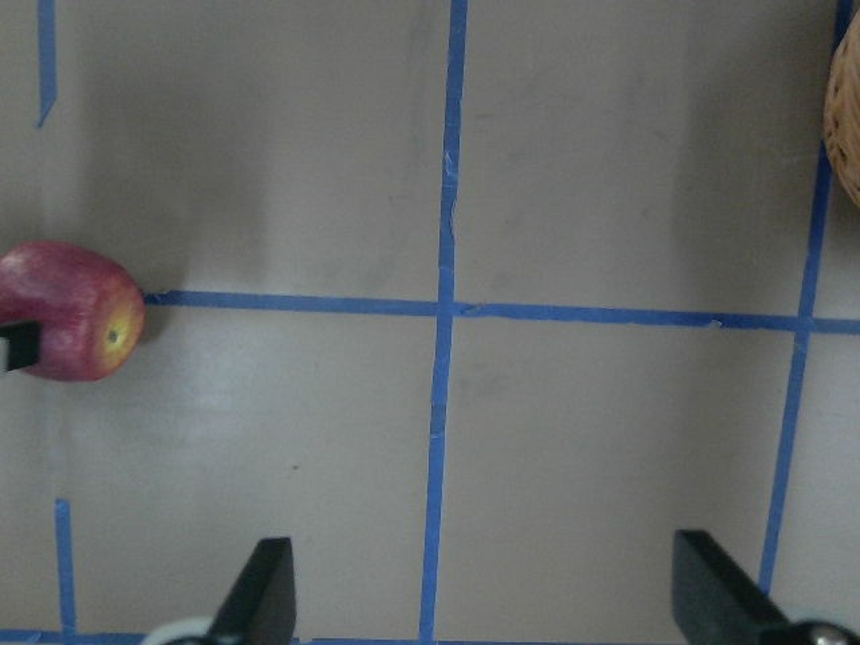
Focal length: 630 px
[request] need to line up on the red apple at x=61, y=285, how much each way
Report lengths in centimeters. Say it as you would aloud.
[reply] Twenty-one centimetres left / six centimetres up.
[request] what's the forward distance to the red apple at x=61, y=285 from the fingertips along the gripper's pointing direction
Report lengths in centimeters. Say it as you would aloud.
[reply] Eighteen centimetres.
